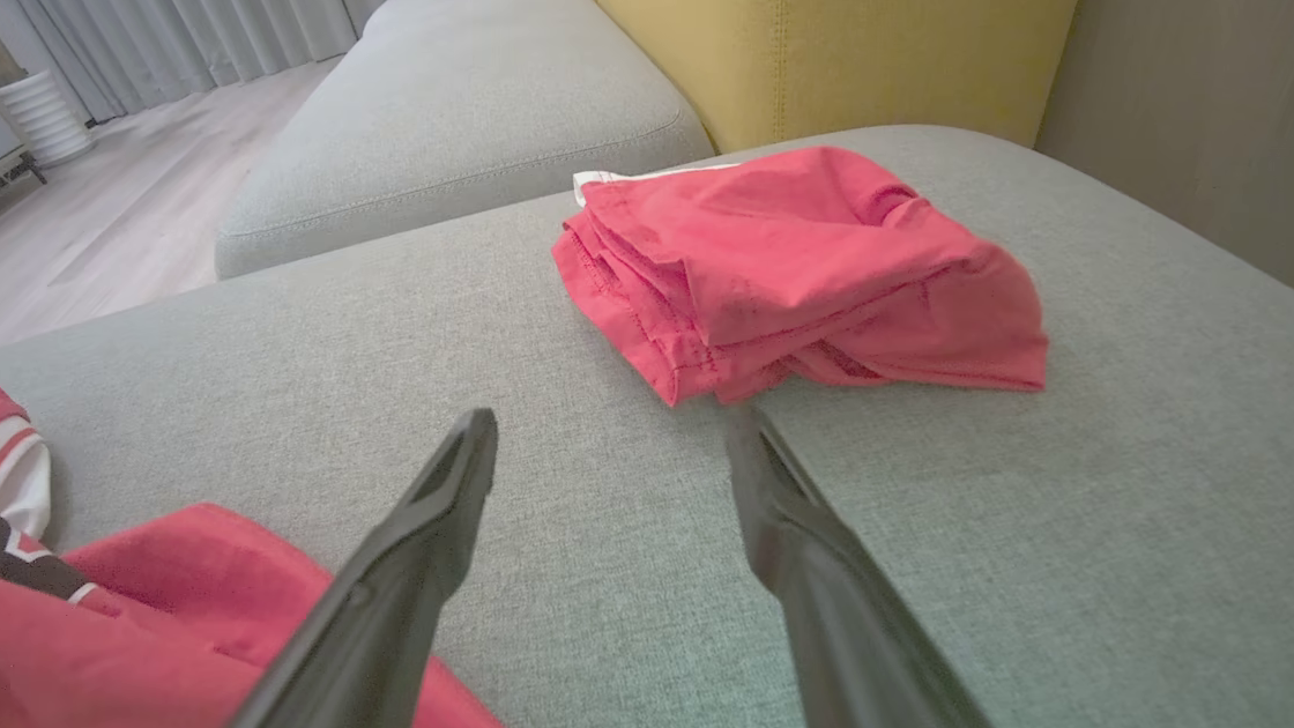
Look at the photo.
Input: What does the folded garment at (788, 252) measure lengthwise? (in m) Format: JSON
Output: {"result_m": 0.167}
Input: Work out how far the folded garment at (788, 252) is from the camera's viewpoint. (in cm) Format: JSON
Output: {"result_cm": 19.4}
